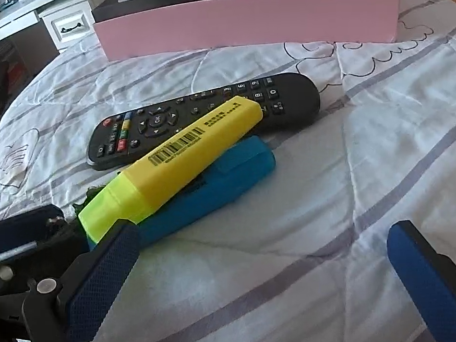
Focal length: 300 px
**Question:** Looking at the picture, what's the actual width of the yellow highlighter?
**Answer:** About 21 mm.

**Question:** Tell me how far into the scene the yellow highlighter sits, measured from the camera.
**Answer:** About 115 mm.

